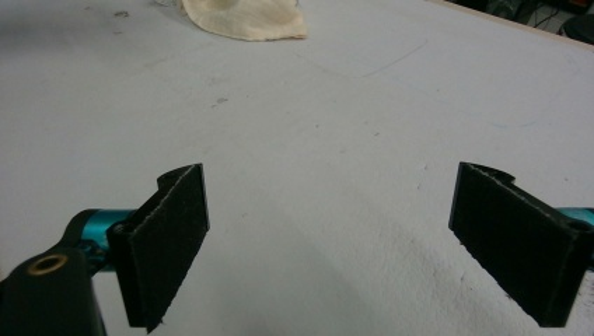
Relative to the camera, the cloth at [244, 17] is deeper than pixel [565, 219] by 263 millimeters.
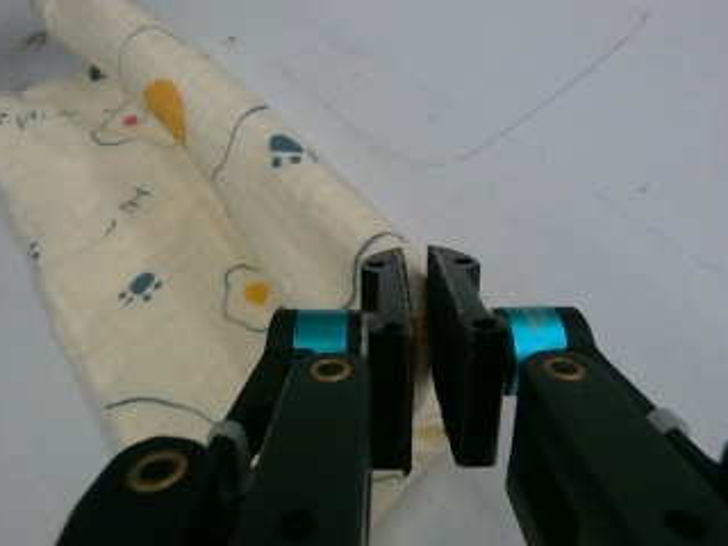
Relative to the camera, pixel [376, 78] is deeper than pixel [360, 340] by 147 millimeters.
